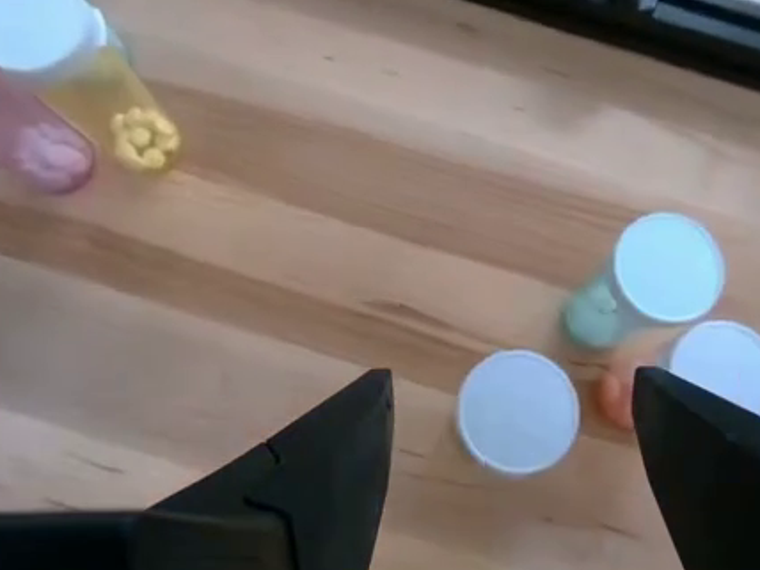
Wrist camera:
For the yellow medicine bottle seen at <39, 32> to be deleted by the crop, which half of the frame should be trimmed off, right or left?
Left

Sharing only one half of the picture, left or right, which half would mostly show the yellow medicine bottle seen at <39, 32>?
Left

